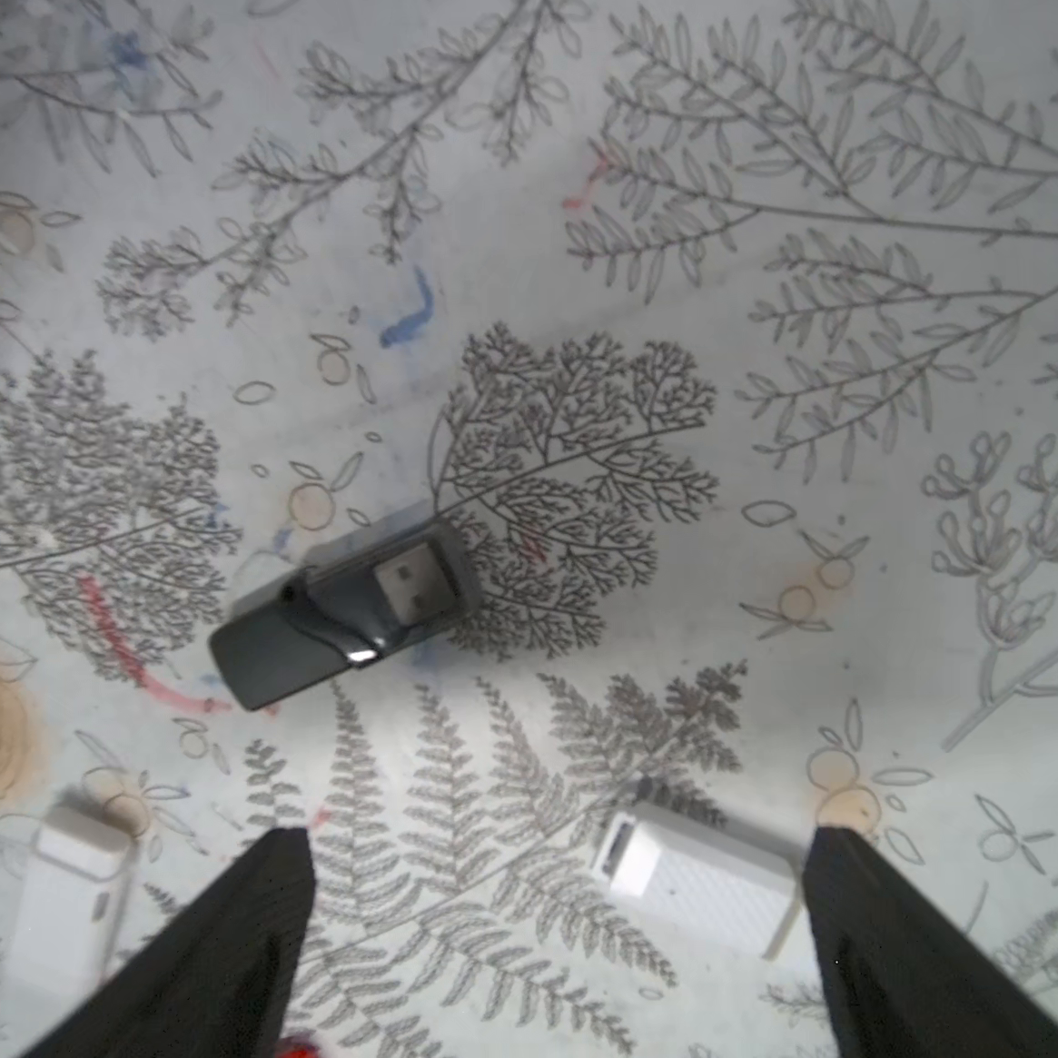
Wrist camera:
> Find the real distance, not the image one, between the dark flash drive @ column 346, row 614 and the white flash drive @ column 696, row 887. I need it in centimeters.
I get 9.0 cm.
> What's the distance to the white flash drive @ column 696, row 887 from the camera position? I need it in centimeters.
It's about 12.9 cm away.
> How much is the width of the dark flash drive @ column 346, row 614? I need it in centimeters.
About 2.1 cm.
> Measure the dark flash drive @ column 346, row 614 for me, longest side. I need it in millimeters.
Estimated 54 mm.
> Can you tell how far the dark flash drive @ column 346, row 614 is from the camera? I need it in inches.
About 4.5 in from the camera.
